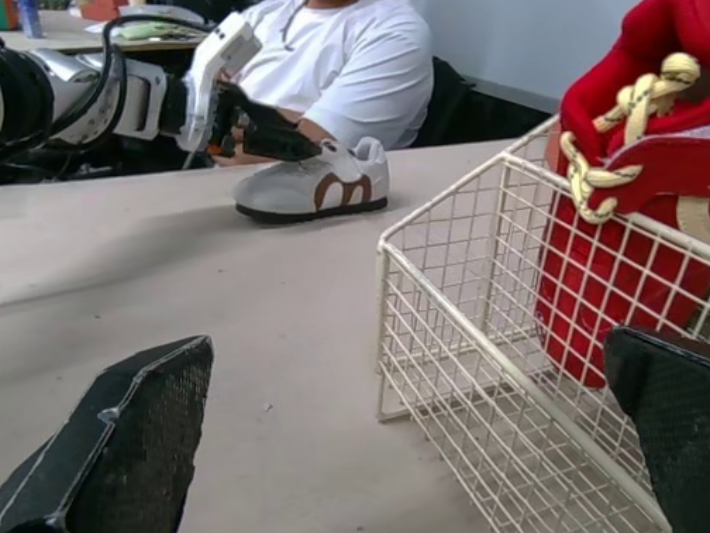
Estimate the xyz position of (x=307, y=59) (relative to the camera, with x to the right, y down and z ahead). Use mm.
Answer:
(-81, -347, 948)

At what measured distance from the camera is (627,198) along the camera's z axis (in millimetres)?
187

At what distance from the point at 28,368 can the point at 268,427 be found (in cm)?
15.6

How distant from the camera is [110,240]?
0.48 meters

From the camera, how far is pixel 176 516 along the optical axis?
0.266ft

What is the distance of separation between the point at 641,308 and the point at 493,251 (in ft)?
0.29

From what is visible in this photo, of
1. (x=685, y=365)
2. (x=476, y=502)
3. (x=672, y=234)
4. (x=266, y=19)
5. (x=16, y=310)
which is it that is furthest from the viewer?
(x=266, y=19)

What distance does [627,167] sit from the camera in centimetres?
17.9

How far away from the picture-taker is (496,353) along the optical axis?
0.611 ft

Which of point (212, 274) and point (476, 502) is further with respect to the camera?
point (212, 274)

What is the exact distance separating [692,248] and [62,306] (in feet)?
1.25

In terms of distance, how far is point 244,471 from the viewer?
0.865ft

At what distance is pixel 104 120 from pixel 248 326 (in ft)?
0.64

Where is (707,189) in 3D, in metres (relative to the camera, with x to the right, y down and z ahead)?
(0.115, -0.025, 0.177)

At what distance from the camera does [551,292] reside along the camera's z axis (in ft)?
0.80

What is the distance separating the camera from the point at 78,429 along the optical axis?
6.5 centimetres

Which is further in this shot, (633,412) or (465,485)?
(465,485)

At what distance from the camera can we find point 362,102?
2.919ft

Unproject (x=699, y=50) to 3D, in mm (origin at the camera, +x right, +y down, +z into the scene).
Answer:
(105, -66, 168)

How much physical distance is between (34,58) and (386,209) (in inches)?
12.56

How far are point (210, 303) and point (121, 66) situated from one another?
190 mm

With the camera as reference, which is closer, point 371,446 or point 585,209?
point 585,209

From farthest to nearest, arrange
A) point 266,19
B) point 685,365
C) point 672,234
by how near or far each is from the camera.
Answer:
point 266,19 > point 672,234 > point 685,365
